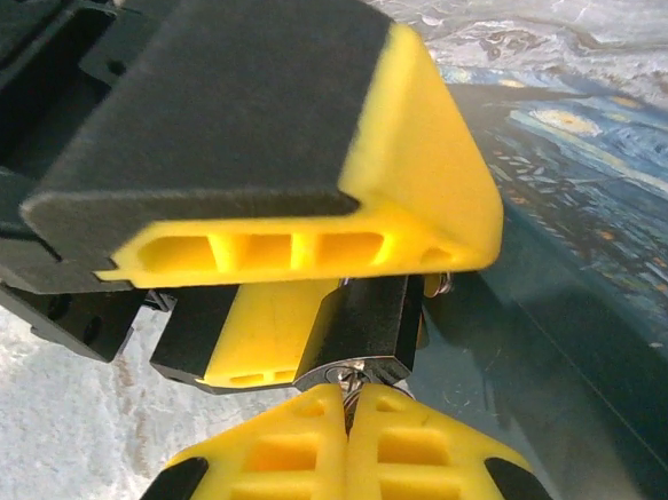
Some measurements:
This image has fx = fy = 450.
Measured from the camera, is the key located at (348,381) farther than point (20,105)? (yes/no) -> Yes
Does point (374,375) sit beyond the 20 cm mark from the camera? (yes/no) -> No
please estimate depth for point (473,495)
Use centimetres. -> 5.6
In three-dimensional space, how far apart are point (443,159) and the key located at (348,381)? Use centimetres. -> 5.4
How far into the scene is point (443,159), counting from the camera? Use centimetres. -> 6.5
